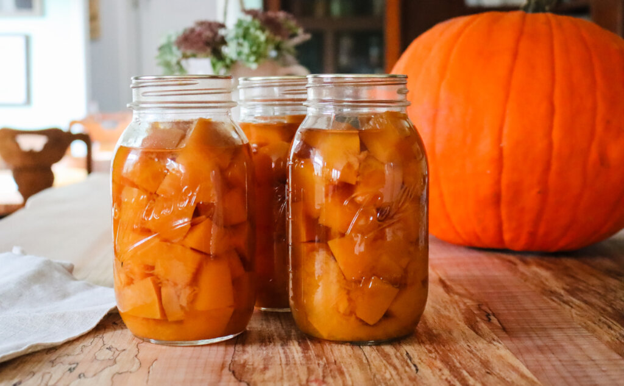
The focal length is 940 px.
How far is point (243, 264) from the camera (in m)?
0.618
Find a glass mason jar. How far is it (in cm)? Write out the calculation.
Position in the image: (358, 211)
Edge pixels: (358, 75), (359, 343)
Size in the image = sqrt((359 - 358)**2 + (343 - 75)**2) = 268 px
Physical size ~ 17.2 cm
Distance from the camera = focal length * physical size / size in the image = 940 * 17.2 / 268 = 60.3 cm
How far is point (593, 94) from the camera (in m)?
0.826
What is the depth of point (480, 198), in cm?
85.4
